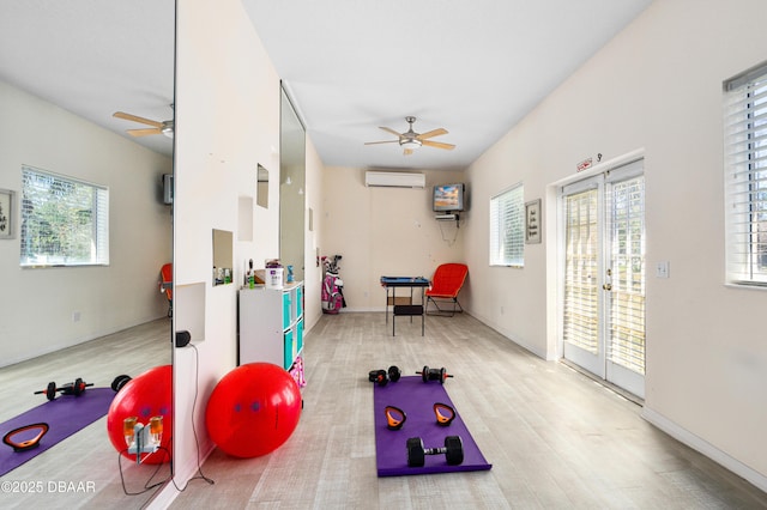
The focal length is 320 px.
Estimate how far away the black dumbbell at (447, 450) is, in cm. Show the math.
Endpoints: (406, 453), (463, 450)
Actual size ≈ 32.3 cm
Size in pixels = √((463 − 406)² + (453 − 450)²) = 57 px
Depth = focal length × actual size ÷ size in pixels = 320 × 32.3 ÷ 57 = 181.3 cm
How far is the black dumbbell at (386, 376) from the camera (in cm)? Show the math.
Endpoints: (368, 379), (401, 371)
Actual size ≈ 32.4 cm
Size in pixels = √((401 − 368)² + (379 − 371)²) = 34 px
Depth = focal length × actual size ÷ size in pixels = 320 × 32.4 ÷ 34 = 304.9 cm
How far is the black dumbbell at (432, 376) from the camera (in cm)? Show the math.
Endpoints: (415, 372), (453, 377)
Actual size ≈ 35.5 cm
Size in pixels = √((453 − 415)² + (377 − 372)²) = 38 px
Depth = focal length × actual size ÷ size in pixels = 320 × 35.5 ÷ 38 = 298.9 cm
